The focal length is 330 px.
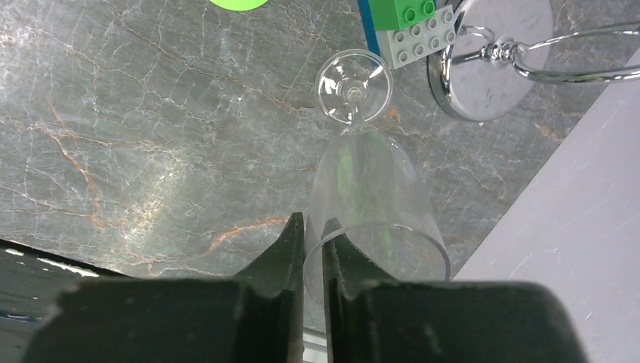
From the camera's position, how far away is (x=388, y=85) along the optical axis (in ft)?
1.02

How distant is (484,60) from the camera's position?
12.69 inches

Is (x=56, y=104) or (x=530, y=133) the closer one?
(x=56, y=104)

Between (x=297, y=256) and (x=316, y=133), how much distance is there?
0.23 metres

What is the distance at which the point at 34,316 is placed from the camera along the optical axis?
282 millimetres

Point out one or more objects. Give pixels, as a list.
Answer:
- wine glass (370,190)

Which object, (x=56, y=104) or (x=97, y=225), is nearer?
(x=56, y=104)

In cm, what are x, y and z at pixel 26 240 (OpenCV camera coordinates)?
(-23.3, 4.6, 25.8)

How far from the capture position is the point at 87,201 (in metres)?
0.26

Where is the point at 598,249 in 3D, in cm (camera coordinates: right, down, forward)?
(34.6, 8.2, 40.0)

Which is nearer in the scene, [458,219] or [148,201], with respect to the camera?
[148,201]

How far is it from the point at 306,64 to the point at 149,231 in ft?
0.66

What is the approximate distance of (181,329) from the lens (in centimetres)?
3.2

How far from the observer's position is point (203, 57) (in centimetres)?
25.3

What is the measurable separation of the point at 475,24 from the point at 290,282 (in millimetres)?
327

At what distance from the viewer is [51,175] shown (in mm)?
247

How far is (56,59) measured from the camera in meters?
0.22

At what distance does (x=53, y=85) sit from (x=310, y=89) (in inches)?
7.53
